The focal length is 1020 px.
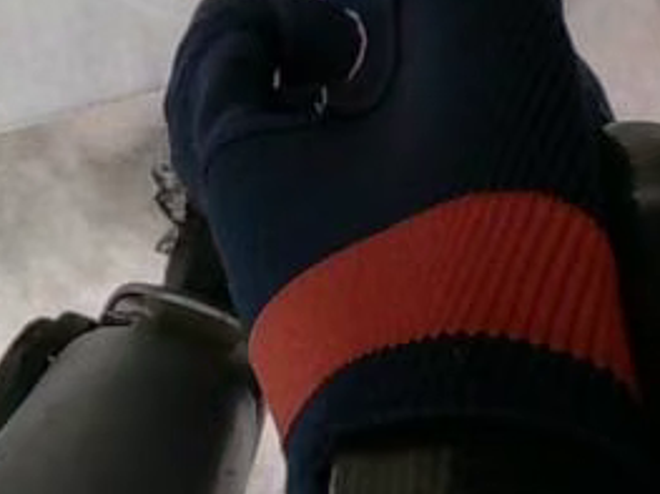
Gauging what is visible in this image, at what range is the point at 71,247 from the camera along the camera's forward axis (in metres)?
0.661

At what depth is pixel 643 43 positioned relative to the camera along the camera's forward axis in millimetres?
651

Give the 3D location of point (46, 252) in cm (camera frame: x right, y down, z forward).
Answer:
(-17.8, 0.2, 66.1)

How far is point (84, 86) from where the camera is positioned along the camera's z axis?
635 millimetres

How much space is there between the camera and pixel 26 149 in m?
0.645

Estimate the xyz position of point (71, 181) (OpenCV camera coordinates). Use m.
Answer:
(-0.161, -0.042, 0.650)

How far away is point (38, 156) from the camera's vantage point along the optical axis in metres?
0.646

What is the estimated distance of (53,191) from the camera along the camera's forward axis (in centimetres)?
65.1

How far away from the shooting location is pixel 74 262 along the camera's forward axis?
66.3 cm

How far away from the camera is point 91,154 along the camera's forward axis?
2.118 ft

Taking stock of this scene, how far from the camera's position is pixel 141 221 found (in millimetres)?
656
